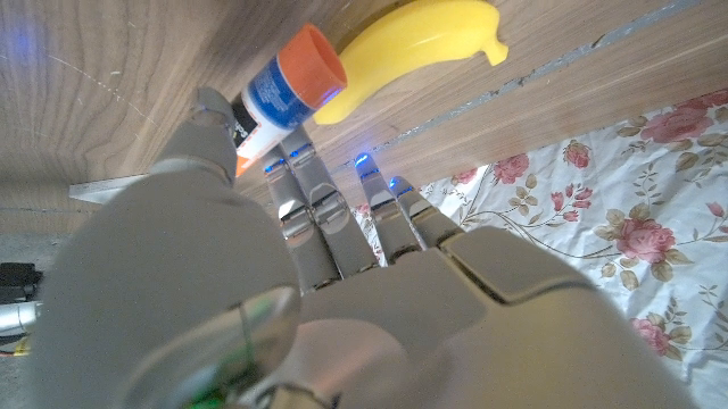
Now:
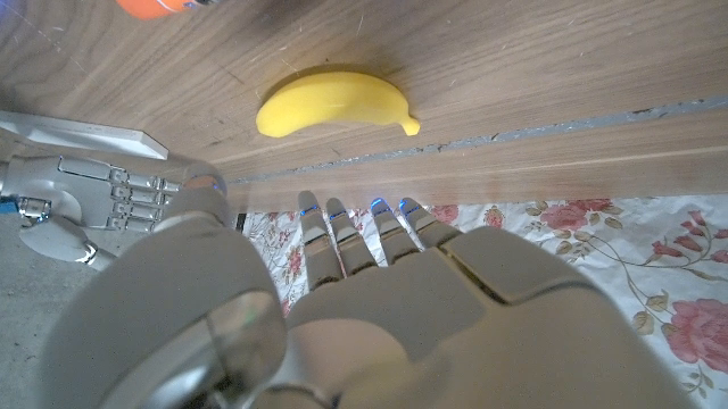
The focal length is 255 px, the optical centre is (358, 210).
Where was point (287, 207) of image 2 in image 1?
hidden
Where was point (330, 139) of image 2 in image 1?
[389, 113]
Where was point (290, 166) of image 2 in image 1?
[342, 160]
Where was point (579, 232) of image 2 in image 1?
[704, 136]
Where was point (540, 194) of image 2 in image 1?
[635, 108]
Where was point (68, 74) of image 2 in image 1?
[129, 124]
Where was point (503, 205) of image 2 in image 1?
[585, 135]
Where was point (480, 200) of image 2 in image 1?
[554, 138]
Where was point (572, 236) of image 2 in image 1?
[695, 144]
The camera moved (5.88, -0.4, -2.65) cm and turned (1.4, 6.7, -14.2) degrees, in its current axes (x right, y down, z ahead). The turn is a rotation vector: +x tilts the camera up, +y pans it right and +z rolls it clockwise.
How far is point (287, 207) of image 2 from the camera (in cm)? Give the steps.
Match in image 1: hidden, so can't triangulate
Depth ≈ 73.9 cm
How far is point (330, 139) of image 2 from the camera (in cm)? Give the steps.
Match in image 1: (389, 113)
Lens distortion: small, but non-square pixels can throw off triangulation
Depth ≈ 31.9 cm
